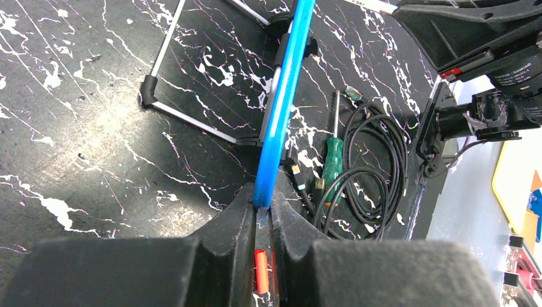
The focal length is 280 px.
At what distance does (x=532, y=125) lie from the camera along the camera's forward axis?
415mm

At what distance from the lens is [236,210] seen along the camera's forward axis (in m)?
0.102

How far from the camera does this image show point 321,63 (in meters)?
0.379

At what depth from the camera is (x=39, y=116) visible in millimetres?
203

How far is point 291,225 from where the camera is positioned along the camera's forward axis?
0.288 ft

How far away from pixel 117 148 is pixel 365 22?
419 millimetres

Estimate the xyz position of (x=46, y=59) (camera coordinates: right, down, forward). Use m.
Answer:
(-0.168, -0.074, 0.209)

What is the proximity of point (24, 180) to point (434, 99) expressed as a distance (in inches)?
25.15

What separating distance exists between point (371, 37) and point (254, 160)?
1.022 feet

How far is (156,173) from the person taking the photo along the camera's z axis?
0.807 ft

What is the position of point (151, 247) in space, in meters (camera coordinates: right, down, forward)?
(-0.014, 0.011, 0.033)

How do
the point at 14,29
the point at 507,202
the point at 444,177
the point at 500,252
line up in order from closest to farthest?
the point at 14,29, the point at 444,177, the point at 500,252, the point at 507,202

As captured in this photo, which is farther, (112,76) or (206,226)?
(112,76)

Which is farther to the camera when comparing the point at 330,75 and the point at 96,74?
the point at 330,75

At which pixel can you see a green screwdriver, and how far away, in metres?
[331, 157], 0.352 metres

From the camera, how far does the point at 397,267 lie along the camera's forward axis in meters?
0.032

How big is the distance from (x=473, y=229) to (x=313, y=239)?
71.6 cm

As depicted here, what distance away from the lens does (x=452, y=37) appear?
10.90 inches
